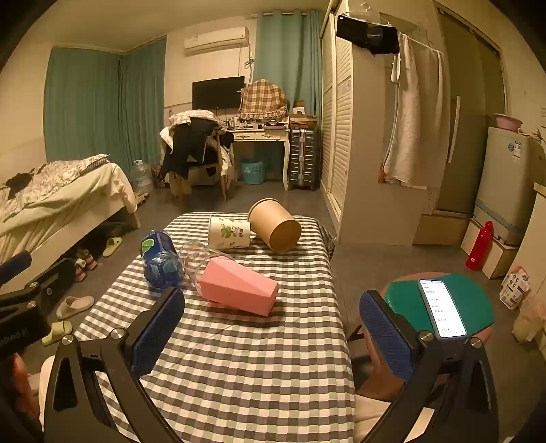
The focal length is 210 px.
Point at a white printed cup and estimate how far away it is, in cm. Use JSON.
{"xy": [229, 232], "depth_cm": 39.9}
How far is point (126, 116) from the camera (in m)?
2.575
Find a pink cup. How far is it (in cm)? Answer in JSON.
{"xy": [238, 288], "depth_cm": 25.9}
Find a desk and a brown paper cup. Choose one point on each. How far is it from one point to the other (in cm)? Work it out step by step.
Desk: at (238, 368), depth ≈ 20.2 cm
Brown paper cup: at (274, 225), depth ≈ 38.5 cm
Gap in the image plane ≈ 17.3 cm
Depth gap = 38.5 - 20.2 = 18.3 cm
Straight-line distance = √(gap in the image plane² + depth gap²) = √(17.3² + 18.3²) = 25.2 cm
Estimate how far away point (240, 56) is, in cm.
209.3
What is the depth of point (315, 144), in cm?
220.0
